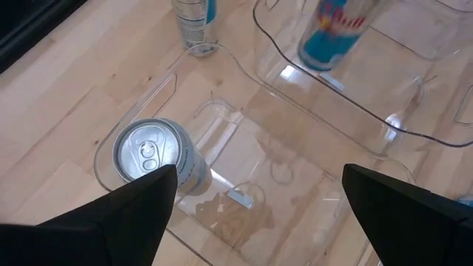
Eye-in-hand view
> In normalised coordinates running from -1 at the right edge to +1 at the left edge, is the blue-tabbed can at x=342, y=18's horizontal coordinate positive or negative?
Negative
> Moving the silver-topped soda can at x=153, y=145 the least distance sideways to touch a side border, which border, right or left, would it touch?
Left
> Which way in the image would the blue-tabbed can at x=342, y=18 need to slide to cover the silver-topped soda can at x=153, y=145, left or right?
Left
